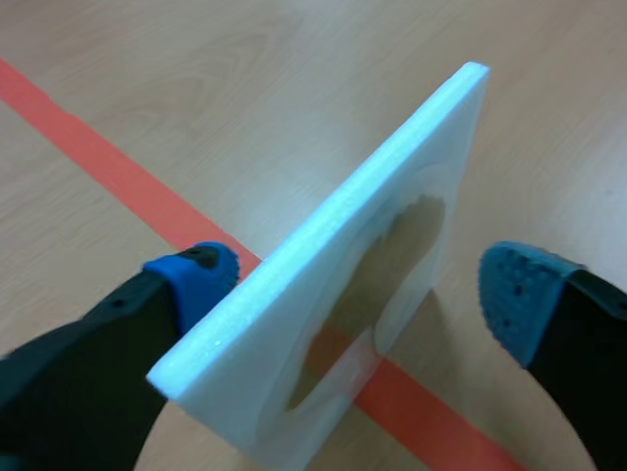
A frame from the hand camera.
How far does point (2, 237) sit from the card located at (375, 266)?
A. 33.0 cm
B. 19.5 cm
B
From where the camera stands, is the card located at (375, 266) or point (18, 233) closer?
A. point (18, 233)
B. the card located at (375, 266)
B
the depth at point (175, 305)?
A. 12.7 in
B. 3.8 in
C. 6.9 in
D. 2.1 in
B
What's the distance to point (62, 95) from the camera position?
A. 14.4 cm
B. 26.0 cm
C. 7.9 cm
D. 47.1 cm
B
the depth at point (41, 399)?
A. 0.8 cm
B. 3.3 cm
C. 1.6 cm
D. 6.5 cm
D
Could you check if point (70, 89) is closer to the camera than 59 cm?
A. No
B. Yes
B
